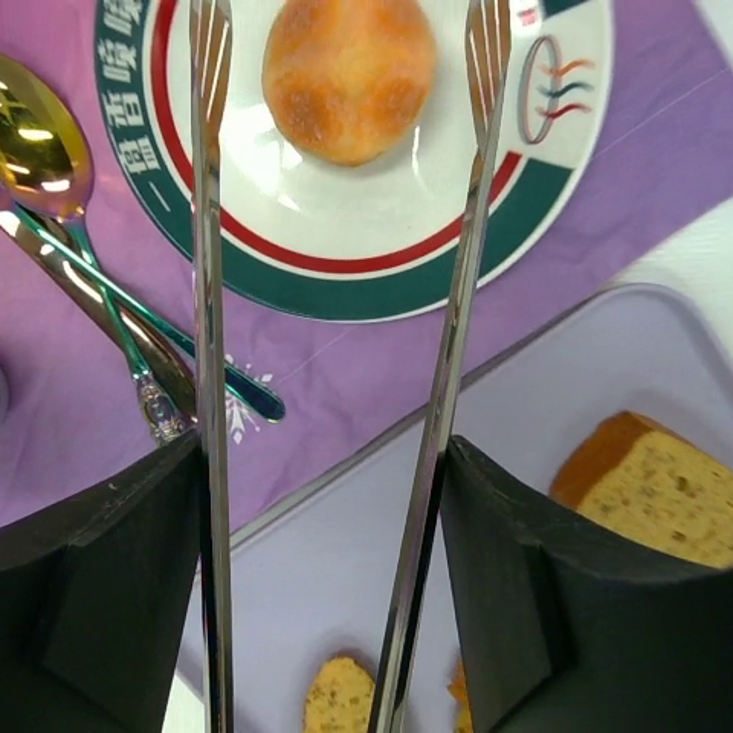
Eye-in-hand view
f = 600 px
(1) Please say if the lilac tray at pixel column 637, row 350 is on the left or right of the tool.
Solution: right
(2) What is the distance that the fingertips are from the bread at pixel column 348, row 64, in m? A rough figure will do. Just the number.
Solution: 0.14
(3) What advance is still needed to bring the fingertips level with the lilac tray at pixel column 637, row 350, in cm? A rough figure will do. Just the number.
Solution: 10
